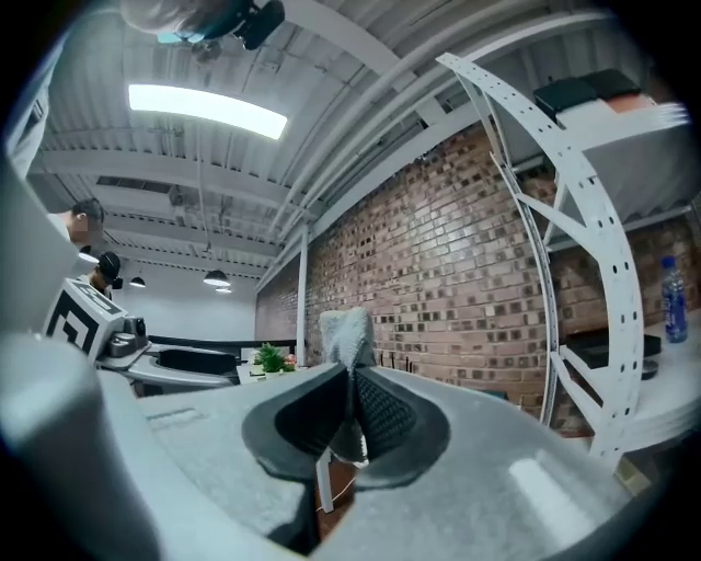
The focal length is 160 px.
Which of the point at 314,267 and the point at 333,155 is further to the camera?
the point at 314,267

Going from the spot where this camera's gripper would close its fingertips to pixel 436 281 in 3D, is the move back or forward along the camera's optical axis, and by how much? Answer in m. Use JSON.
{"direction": "forward", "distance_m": 0.773}

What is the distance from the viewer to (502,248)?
62.0 centimetres

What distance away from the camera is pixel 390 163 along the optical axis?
1.273m

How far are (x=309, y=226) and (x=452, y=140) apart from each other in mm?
2051

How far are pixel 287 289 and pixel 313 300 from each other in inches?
43.91

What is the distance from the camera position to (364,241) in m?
1.431

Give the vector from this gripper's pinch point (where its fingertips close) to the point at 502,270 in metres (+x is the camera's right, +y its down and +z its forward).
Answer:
(0.707, -0.107, 0.507)

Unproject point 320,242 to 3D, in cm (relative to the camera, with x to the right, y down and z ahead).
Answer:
(-41.3, -50.9, 211.1)

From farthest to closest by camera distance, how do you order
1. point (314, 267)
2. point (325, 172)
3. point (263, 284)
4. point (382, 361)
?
point (263, 284) > point (314, 267) > point (325, 172) > point (382, 361)

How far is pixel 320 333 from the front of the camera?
1.799 m

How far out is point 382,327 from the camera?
1136 millimetres

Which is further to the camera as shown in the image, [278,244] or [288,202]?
[278,244]

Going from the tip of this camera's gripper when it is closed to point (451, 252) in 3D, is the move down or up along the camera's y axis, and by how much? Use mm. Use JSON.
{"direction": "up", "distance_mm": 213}

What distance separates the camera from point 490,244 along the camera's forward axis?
26.26 inches

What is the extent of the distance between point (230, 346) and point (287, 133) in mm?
2316

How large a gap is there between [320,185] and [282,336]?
2570 mm

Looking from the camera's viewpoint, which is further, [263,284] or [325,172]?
[263,284]

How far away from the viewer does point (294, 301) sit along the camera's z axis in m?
2.561

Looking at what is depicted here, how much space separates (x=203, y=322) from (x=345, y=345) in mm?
5289

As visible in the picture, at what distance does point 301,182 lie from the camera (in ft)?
4.967

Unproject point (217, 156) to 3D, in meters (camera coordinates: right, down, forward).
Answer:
(-1.574, -1.470, 1.332)

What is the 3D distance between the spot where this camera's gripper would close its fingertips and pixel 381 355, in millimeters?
1124

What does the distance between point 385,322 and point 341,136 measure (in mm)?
1775

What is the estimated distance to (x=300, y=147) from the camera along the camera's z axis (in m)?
1.470

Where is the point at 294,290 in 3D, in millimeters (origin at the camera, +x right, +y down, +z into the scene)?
(-942, 153, 2608)

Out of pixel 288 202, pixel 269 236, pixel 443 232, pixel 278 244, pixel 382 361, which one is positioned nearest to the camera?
pixel 443 232
